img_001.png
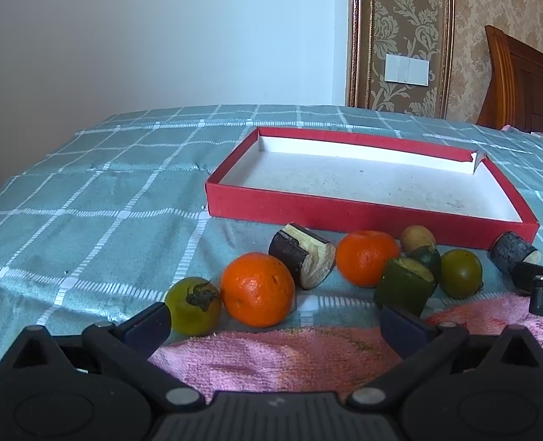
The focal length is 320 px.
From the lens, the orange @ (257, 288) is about 162 mm away.
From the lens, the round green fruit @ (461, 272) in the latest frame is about 183 mm away.
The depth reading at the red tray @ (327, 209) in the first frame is 250 mm.
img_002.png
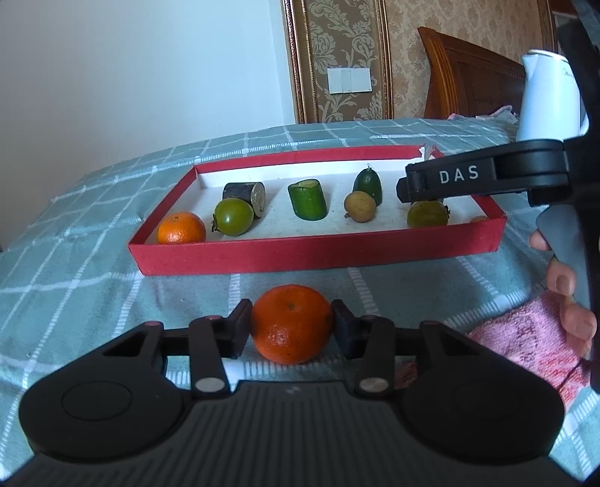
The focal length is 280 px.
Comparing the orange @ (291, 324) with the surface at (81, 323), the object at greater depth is the surface at (81, 323).
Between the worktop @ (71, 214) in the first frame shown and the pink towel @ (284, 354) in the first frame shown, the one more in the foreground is the pink towel.
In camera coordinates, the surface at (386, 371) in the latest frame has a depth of 65 mm.
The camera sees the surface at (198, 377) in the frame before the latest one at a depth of 134 mm.
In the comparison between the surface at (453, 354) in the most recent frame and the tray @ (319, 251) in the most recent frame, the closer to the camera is the surface at (453, 354) in the most recent frame.
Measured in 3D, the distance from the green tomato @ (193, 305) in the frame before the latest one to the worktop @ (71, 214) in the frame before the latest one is 227 mm.
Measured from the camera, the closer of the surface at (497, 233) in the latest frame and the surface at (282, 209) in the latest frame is the surface at (497, 233) in the latest frame.
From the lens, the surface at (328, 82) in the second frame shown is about 795 mm away.
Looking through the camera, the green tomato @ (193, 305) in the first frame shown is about 158 mm away.
